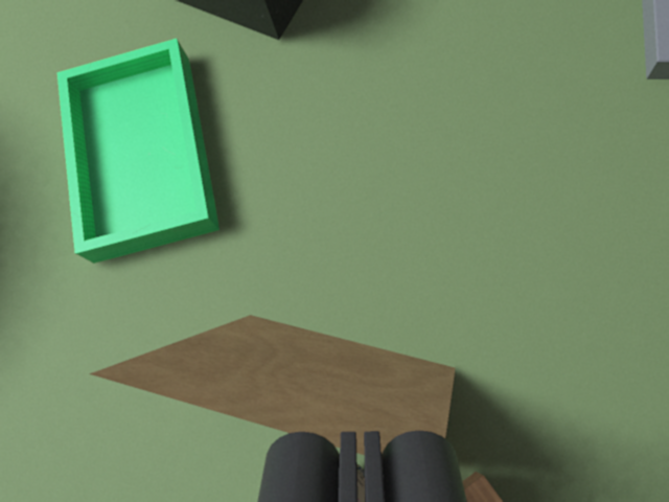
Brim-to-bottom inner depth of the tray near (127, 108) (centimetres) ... 0.9
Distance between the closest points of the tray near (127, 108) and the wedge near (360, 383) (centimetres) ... 3.4
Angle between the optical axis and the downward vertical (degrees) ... 19
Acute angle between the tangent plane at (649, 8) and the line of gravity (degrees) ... 1
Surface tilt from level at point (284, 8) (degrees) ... 90
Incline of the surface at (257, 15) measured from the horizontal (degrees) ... 90
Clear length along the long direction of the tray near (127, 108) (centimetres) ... 6.8
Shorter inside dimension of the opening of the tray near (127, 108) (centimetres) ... 4.1
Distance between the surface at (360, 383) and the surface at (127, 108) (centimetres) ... 15.0
